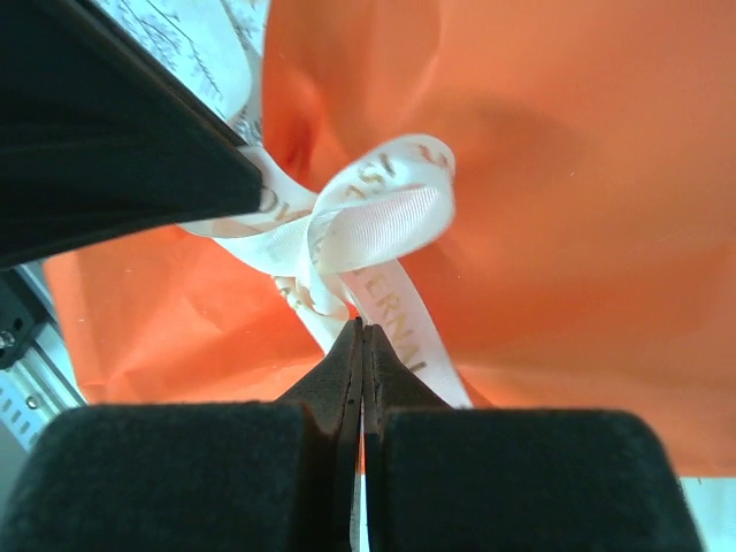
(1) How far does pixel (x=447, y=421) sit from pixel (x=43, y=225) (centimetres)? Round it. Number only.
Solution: 11
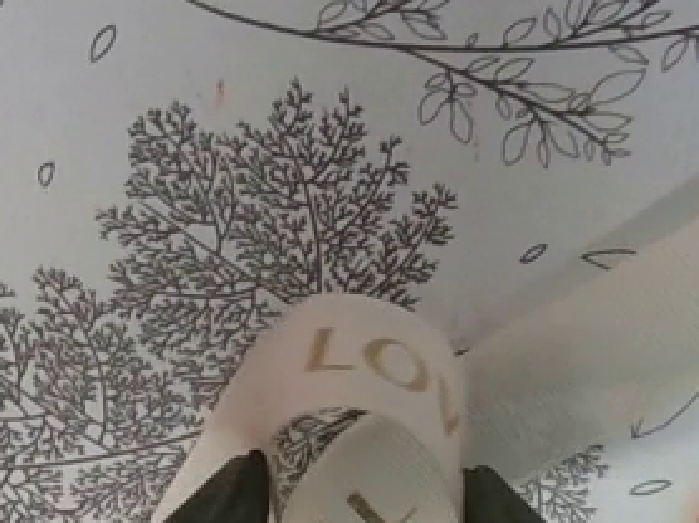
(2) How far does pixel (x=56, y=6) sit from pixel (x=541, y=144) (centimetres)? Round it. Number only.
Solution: 7
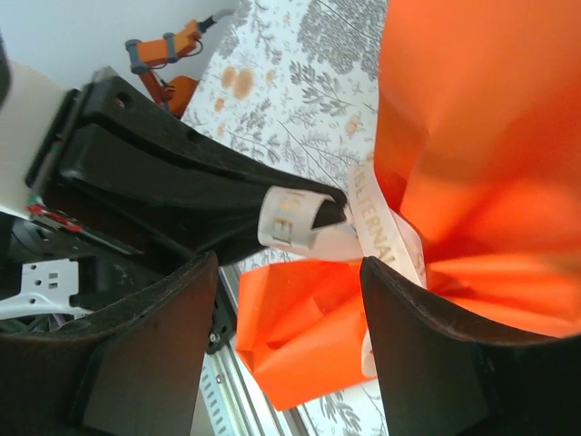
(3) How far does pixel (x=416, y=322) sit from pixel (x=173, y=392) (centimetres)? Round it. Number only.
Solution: 7
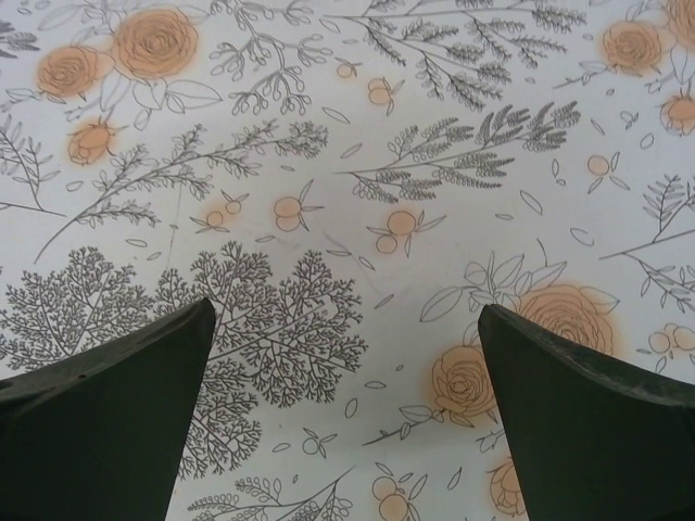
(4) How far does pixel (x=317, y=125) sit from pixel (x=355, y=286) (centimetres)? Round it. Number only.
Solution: 7
